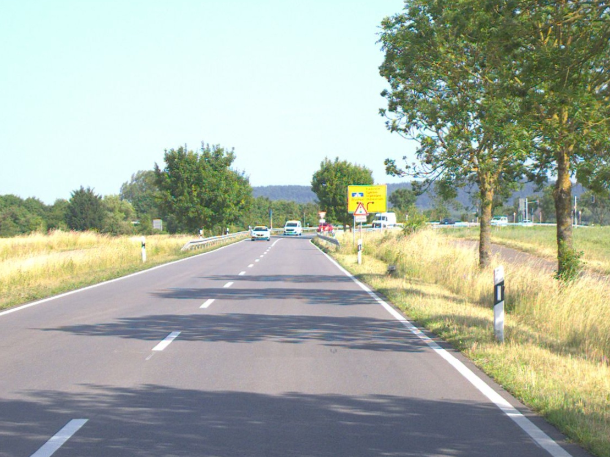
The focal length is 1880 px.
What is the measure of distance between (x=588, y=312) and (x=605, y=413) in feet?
52.8

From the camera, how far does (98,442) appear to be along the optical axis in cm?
1312

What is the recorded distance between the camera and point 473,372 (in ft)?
63.1

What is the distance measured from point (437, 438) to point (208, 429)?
177 cm

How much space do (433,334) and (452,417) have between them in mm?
10987

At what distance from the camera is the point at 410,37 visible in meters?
34.4

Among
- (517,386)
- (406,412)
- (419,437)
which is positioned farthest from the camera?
(517,386)

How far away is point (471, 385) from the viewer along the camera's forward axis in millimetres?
17747

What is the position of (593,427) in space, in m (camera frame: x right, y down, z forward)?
(2.09, 1.43, 13.65)

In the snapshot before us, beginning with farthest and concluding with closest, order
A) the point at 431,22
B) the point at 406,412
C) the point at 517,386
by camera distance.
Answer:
1. the point at 431,22
2. the point at 517,386
3. the point at 406,412

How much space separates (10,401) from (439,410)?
365 centimetres

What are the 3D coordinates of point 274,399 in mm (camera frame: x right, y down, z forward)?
(-262, 1465, 16270)

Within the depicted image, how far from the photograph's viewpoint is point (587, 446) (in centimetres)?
1291

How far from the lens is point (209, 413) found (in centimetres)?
1506

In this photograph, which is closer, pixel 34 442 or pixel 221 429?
pixel 34 442

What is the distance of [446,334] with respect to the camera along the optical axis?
84.3ft

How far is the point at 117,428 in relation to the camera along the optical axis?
550 inches

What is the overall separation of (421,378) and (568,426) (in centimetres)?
448

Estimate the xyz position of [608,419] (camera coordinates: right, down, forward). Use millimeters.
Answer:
(2296, 1445, 14258)

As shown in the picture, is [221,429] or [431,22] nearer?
[221,429]

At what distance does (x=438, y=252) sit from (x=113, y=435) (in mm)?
53521

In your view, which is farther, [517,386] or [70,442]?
[517,386]

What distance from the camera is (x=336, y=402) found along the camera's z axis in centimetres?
1599
